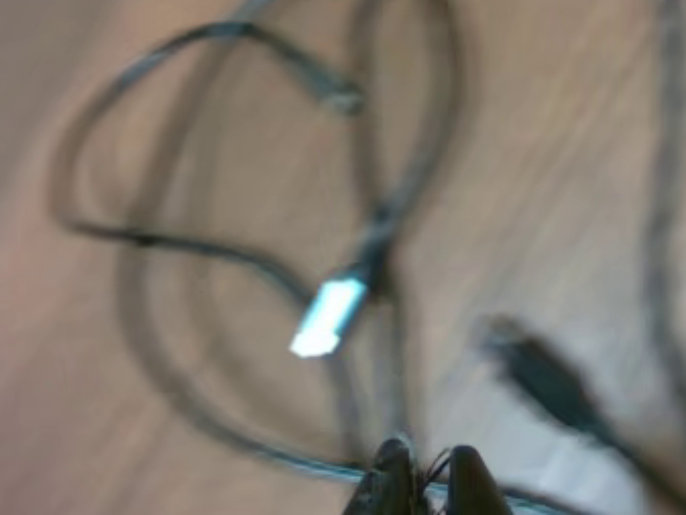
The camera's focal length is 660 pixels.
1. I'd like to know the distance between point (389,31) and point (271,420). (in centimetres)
15.1 centimetres.
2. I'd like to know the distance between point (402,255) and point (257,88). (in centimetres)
10.5 centimetres.
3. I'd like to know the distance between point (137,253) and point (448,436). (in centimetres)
16.3 centimetres.
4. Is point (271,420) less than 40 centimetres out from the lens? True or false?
True.
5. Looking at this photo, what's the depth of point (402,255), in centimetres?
22.7 centimetres.
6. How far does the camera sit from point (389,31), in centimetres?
25.1 centimetres.
